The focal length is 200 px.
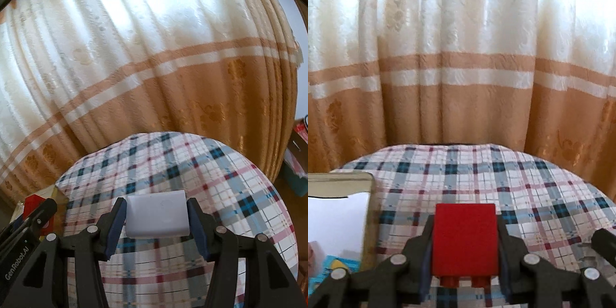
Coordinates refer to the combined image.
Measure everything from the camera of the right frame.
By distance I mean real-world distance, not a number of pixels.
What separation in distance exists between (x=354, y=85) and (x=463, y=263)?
50.0 cm

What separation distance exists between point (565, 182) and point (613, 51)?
1.336 ft

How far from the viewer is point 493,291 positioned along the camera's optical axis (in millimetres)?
168

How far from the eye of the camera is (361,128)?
49.3cm

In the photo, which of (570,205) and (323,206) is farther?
(570,205)

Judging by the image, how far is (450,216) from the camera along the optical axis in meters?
0.097

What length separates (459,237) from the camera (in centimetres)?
9.0

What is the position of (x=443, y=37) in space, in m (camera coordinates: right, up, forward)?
(-0.035, 0.224, 0.343)

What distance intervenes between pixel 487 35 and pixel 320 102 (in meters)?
0.384

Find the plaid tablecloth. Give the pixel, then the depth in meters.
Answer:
[504,182], 0.312 meters

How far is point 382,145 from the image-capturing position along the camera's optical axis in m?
0.454

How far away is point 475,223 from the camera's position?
95mm

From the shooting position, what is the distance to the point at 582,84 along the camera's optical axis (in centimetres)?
44.1

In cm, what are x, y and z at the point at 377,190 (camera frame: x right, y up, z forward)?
(-13.0, -5.5, 29.0)

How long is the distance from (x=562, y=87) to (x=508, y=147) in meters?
0.183

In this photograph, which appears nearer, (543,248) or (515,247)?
(515,247)

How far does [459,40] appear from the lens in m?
0.342

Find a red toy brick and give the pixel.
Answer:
[465, 239]

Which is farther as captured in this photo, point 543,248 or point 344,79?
point 344,79
